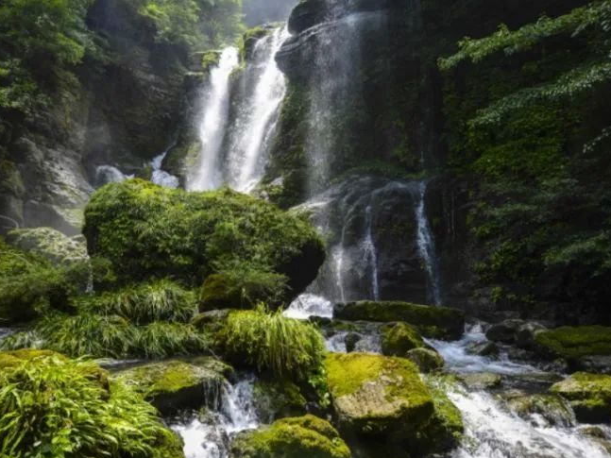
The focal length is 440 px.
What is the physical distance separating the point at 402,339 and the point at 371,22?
50.2 feet

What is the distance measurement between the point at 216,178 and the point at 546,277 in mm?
14125

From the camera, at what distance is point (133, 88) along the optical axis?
23336 millimetres

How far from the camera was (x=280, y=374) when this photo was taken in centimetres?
518

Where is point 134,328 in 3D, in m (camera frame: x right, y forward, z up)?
(-2.46, 6.09, -1.43)

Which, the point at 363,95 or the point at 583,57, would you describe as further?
the point at 363,95

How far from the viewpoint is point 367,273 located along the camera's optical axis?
46.1 ft

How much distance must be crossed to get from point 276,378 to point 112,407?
2412 mm

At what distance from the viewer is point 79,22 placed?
18.7 meters

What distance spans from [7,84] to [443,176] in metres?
16.3

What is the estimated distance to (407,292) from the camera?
13.8 m

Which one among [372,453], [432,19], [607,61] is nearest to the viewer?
[372,453]

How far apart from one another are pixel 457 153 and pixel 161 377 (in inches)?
540

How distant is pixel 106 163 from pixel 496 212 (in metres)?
17.6

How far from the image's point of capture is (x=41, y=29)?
16108 millimetres

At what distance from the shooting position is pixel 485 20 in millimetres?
17088

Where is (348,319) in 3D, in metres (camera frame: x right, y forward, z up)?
(1.05, 10.90, -2.27)

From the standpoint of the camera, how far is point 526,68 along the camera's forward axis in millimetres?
15059

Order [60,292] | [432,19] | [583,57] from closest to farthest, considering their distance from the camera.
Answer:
[60,292], [583,57], [432,19]

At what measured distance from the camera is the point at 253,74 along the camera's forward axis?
23210 mm

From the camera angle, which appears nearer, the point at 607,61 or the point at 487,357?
the point at 487,357

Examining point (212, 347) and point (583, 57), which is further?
point (583, 57)

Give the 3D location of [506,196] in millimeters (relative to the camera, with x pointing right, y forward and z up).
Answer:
(5869, 13254, 922)
